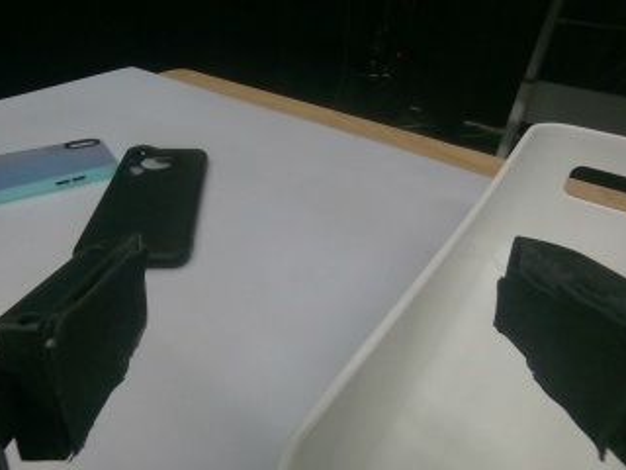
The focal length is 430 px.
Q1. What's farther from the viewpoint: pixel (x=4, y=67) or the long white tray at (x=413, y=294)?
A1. pixel (x=4, y=67)

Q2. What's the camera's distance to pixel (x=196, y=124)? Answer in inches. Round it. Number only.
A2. 19

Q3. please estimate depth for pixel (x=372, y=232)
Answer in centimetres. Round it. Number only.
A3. 33

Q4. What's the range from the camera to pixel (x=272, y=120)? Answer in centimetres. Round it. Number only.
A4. 50

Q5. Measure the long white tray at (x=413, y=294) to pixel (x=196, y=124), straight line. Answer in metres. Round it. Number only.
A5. 0.40

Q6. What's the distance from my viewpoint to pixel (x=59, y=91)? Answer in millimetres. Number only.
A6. 538

